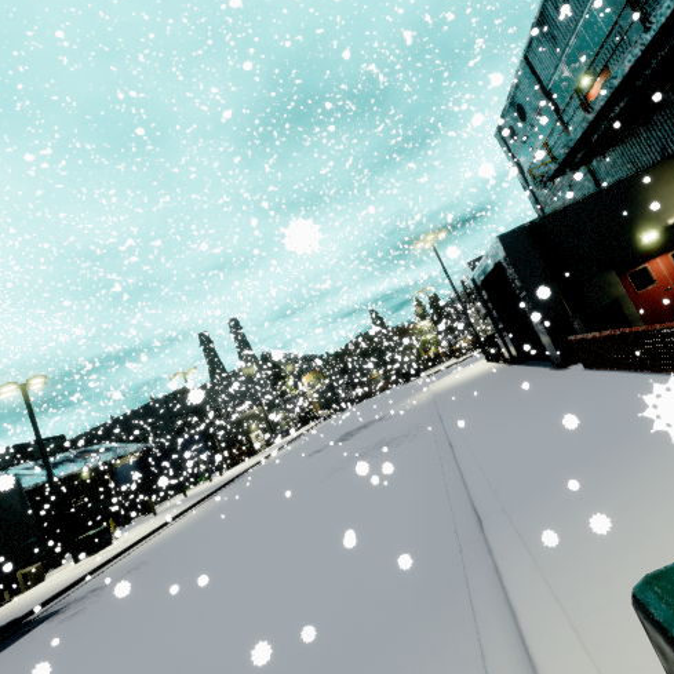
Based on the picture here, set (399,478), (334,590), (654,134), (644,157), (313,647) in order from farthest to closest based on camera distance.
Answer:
(644,157), (654,134), (399,478), (334,590), (313,647)

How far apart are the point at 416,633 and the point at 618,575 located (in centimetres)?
215

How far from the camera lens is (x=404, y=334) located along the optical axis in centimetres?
7488

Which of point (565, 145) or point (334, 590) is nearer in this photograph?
point (334, 590)

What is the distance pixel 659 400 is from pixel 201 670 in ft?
24.0

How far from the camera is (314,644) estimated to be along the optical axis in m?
5.57

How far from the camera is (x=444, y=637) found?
4.45m

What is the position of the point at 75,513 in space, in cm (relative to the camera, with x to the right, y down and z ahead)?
(-2068, 1387, 3860)

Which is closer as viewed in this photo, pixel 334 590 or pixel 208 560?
pixel 334 590

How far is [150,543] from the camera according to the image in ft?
69.6

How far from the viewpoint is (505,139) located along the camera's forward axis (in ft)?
98.4

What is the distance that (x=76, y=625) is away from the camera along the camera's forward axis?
12.5 m

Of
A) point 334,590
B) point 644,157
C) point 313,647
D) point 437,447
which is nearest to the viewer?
point 313,647

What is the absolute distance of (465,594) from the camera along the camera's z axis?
4.97 metres

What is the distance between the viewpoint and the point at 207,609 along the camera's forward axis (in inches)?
343

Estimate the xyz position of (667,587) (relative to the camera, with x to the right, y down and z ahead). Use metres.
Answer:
(1.29, 0.97, 1.69)

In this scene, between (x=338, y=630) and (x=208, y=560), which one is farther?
(x=208, y=560)

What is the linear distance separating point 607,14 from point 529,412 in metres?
16.7

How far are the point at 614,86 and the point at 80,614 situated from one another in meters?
22.2

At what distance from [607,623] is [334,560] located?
18.0ft

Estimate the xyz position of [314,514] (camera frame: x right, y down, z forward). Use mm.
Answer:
(-502, 4528, 11892)

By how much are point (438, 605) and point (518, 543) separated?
1134mm

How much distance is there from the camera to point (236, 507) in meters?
19.8
